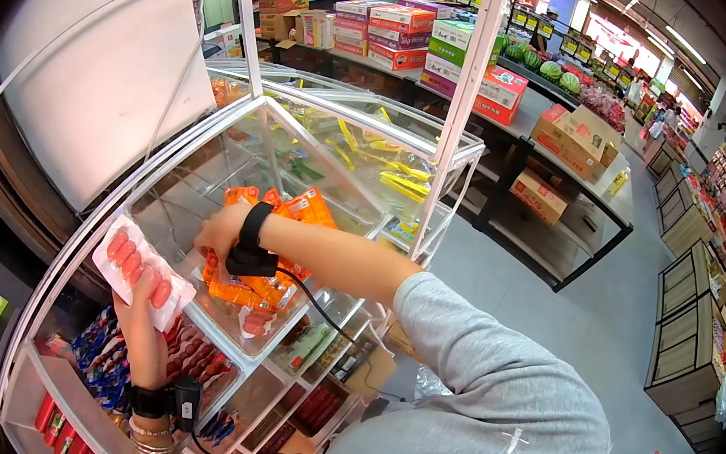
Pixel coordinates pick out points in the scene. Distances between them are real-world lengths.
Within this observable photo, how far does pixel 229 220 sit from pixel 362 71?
6.036 ft

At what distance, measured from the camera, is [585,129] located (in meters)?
1.111

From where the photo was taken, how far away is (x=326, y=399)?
0.884m

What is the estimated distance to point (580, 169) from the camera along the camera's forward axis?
1052 millimetres

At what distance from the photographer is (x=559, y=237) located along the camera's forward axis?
1609mm

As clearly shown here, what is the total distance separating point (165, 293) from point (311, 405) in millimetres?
870

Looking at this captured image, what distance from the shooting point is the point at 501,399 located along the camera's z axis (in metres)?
0.165

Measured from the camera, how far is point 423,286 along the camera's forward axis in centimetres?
30.5

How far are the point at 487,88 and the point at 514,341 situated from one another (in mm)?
1339

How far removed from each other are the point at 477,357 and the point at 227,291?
1.176ft

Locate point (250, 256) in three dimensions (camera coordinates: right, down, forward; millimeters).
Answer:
(-143, 35, 331)

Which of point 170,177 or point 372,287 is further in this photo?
point 170,177

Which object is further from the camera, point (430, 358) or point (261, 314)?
point (261, 314)

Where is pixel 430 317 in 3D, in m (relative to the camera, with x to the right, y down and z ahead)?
(0.071, 0.095, 0.274)

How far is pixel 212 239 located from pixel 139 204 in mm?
261

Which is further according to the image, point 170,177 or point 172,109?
point 170,177

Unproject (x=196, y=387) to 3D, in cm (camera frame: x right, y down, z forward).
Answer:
(-18.4, 17.1, 22.2)

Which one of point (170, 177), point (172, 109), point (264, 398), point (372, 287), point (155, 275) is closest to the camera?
point (155, 275)

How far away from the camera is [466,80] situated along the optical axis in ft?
0.763

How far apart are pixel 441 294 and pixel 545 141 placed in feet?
4.298

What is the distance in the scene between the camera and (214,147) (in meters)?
0.497

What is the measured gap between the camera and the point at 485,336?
0.221 metres

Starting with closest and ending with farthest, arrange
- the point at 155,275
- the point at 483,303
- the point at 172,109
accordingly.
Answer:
1. the point at 155,275
2. the point at 172,109
3. the point at 483,303
